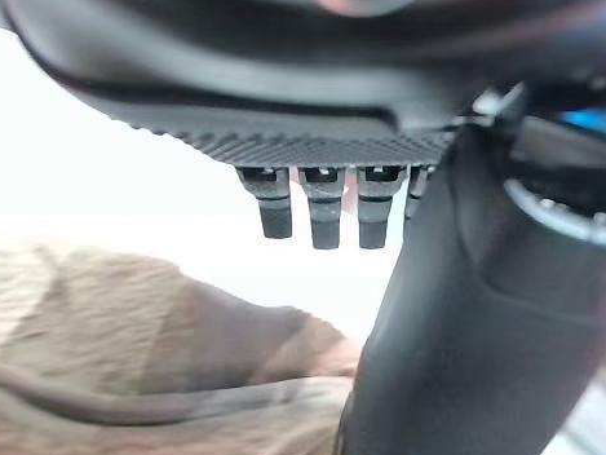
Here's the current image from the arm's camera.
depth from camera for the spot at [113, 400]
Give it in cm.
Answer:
Approx. 11.2 cm
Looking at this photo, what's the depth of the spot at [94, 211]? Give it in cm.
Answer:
Approx. 20.3 cm
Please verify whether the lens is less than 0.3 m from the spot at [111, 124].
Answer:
Yes
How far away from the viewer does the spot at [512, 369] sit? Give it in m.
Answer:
Approx. 0.054 m
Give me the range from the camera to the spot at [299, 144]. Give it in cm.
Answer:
Approx. 7.9 cm
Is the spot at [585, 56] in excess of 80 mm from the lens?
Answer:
No
